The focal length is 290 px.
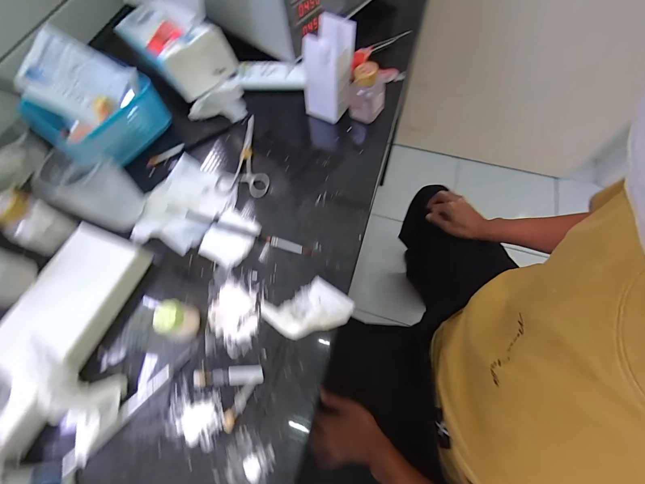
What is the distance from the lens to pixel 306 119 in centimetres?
46.1

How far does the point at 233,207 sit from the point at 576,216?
535 millimetres

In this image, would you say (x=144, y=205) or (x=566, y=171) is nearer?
(x=144, y=205)

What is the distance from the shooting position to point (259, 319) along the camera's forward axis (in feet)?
1.044

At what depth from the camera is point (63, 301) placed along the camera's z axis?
310mm

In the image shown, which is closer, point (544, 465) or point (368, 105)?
point (544, 465)

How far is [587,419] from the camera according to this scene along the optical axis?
166mm

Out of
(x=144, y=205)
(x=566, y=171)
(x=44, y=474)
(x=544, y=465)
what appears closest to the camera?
(x=544, y=465)

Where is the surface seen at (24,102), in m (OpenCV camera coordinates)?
(-0.383, -0.179, 0.375)

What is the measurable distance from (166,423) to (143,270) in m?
0.164

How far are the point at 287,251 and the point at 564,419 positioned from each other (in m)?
0.271

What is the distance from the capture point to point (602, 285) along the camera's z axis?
19.8 centimetres

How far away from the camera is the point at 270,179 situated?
390mm

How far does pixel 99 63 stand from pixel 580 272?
22.72 inches

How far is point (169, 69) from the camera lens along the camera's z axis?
415 millimetres

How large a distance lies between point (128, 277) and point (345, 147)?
33.2 cm

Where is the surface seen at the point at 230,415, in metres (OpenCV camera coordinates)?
(-0.089, 0.166, 0.280)

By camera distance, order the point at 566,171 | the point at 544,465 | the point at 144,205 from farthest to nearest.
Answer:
1. the point at 566,171
2. the point at 144,205
3. the point at 544,465

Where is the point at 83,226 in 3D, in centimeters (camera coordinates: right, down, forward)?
(-27.7, -1.9, 33.8)

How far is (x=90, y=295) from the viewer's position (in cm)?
31.6

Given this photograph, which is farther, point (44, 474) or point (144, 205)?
point (144, 205)

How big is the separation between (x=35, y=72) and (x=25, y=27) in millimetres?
649

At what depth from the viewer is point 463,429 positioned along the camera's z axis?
31.8cm
